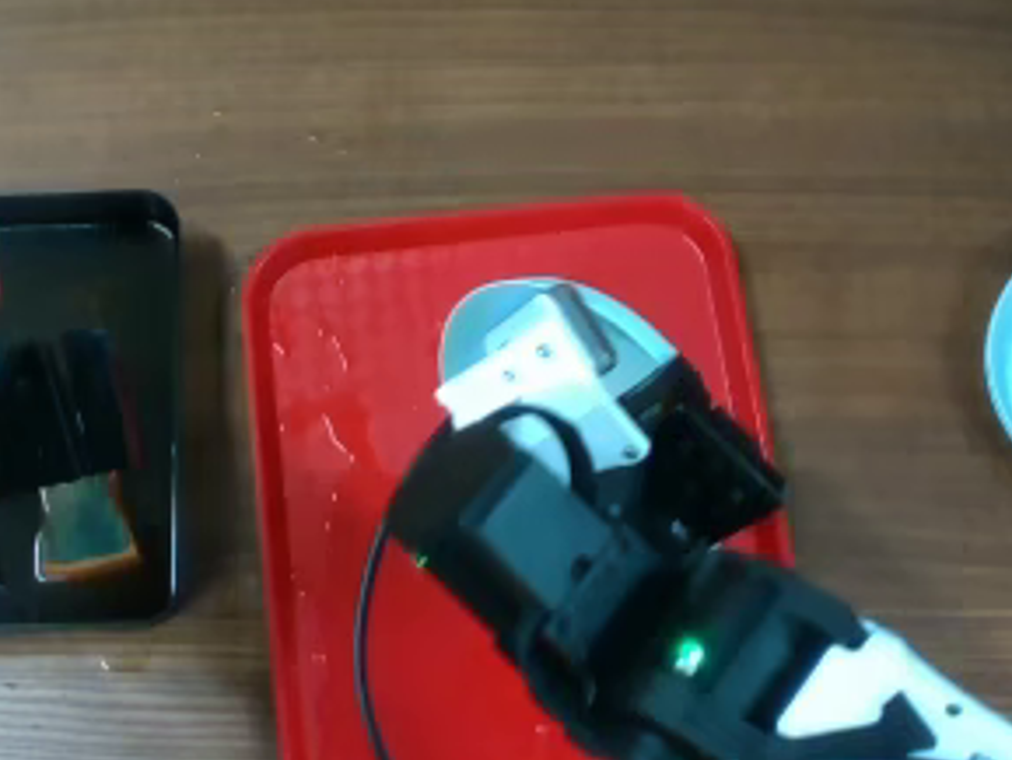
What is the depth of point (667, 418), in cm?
64.0
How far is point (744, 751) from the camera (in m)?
0.500
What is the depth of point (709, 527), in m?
0.648
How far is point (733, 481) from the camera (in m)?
0.652
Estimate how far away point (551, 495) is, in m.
0.551
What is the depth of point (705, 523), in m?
0.645
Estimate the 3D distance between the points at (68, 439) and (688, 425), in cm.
27.6
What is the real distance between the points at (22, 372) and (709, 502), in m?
0.305
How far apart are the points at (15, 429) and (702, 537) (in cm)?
30.7
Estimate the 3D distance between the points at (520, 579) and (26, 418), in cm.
27.1
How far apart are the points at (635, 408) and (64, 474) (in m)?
0.256
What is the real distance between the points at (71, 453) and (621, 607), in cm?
28.0
